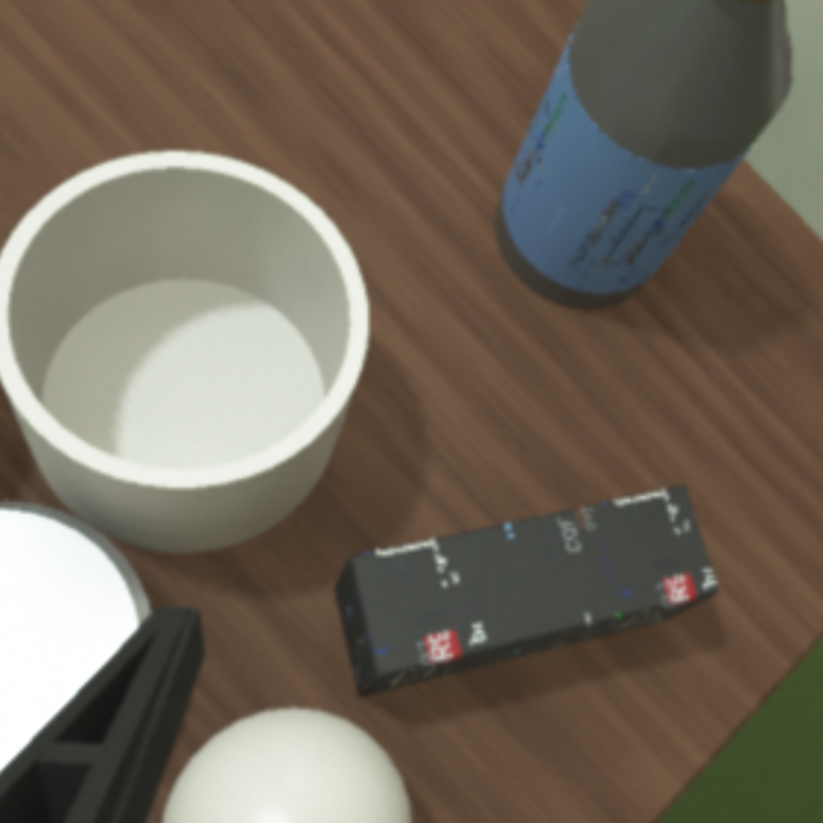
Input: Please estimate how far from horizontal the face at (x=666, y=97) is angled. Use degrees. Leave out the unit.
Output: 60
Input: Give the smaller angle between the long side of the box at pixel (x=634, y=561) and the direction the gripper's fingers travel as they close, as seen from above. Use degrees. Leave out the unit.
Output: 18
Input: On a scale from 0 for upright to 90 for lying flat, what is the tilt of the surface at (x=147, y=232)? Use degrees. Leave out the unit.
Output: 0
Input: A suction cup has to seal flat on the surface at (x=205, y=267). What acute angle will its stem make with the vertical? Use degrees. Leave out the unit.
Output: 88
